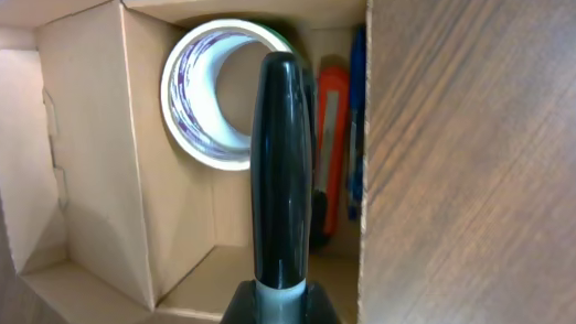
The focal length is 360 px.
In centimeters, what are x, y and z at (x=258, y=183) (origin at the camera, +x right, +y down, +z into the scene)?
(-0.6, 0.5, 7.6)

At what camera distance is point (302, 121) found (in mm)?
74

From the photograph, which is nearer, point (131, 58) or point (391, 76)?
point (131, 58)

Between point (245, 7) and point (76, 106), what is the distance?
0.141 metres

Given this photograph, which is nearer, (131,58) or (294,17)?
(131,58)

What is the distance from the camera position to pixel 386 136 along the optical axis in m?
0.275

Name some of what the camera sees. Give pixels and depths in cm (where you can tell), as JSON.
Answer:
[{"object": "tape roll", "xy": [187, 95]}, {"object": "black marker", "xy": [281, 171], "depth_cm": 7.4}]

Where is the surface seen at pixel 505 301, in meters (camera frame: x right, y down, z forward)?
(0.173, 0.111, 0.280)

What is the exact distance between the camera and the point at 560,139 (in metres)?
0.251

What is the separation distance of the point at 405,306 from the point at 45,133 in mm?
331

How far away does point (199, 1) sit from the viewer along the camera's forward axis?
7.36 inches

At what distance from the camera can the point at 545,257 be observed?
0.268 m

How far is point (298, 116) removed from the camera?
0.073m

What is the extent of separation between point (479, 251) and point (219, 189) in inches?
8.56

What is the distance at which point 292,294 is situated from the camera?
8.0cm

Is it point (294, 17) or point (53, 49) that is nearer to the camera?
point (294, 17)

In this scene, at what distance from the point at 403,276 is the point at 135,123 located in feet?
0.769

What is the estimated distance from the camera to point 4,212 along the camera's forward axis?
0.278 metres
